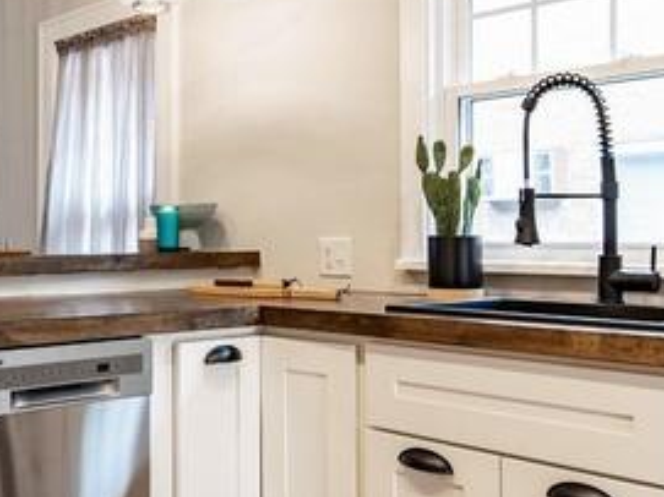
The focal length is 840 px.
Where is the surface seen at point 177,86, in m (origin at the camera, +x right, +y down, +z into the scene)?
(-0.60, -0.62, 3.20)

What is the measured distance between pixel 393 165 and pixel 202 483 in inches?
44.3

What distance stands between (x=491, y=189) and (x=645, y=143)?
0.43 metres

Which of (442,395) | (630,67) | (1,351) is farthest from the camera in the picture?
(630,67)

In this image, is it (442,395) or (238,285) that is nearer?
(442,395)

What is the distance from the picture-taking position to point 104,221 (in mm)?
3507

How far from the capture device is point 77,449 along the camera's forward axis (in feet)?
5.42

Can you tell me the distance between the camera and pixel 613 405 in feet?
5.11

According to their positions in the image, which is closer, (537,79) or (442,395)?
(442,395)

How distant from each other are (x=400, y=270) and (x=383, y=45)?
26.6 inches

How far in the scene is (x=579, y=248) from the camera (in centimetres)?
234

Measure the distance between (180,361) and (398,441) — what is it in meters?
0.50

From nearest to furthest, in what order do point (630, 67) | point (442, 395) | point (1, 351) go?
point (1, 351) → point (442, 395) → point (630, 67)

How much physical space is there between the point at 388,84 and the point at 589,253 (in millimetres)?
745

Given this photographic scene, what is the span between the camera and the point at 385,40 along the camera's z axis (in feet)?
8.51

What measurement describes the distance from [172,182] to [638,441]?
2.11m

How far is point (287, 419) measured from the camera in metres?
2.02

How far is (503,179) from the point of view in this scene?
99.3 inches

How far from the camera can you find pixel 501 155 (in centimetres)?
252

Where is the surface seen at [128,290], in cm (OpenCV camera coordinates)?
(-61, 13, 245)

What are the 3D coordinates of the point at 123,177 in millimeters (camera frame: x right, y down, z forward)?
(-875, -297, 3437)

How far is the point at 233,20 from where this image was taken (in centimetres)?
301

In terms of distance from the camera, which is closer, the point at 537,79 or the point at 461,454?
the point at 461,454
